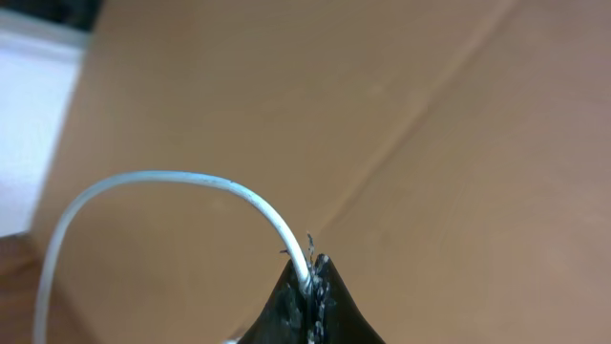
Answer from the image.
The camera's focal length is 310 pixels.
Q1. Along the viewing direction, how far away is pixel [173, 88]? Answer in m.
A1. 0.379 m

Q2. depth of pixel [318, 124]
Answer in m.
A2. 0.309 m

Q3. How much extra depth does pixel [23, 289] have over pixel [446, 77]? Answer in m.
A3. 0.241 m

